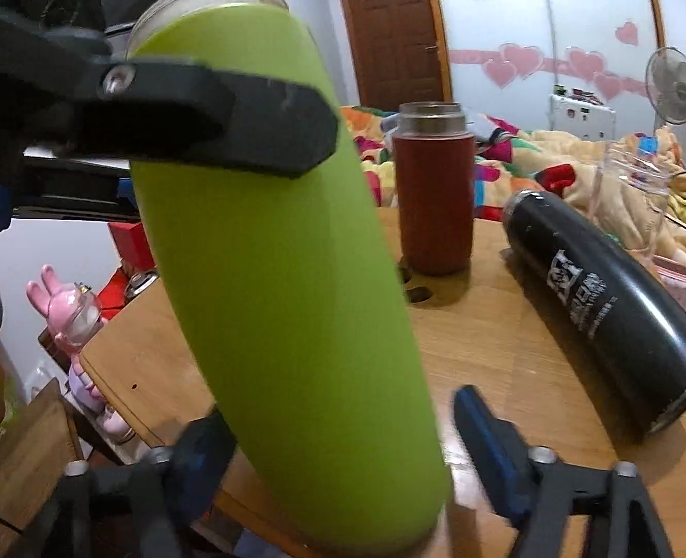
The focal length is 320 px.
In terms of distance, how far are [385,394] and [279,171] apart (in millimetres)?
53

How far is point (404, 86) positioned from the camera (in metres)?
2.440

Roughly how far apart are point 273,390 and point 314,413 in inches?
0.40

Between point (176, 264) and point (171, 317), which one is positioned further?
point (171, 317)

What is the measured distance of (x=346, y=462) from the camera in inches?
2.64

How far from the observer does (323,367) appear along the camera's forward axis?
0.064 m

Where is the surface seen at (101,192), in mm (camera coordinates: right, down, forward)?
(-95, -37, 96)

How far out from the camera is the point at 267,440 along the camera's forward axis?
0.068 meters

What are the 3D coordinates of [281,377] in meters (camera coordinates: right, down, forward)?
(-0.013, 0.020, 0.063)

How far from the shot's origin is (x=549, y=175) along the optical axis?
52.0 centimetres

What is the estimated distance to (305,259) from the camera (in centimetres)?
6.1

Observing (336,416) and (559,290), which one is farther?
(559,290)

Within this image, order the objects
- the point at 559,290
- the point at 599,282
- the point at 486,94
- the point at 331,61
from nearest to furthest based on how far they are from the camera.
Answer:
the point at 599,282 < the point at 559,290 < the point at 486,94 < the point at 331,61

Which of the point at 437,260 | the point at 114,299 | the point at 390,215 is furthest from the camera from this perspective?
the point at 114,299

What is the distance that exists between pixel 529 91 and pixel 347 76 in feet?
5.460

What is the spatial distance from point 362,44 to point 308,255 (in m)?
3.117

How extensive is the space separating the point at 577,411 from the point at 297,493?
0.153 metres

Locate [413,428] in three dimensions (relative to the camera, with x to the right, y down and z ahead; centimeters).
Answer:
(1.9, 4.0, 7.7)

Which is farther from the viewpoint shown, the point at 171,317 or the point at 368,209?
the point at 171,317

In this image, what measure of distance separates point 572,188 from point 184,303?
64.7 cm

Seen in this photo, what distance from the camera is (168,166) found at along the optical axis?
5.7 centimetres

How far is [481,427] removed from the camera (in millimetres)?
83

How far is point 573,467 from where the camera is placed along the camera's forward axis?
2.26 inches
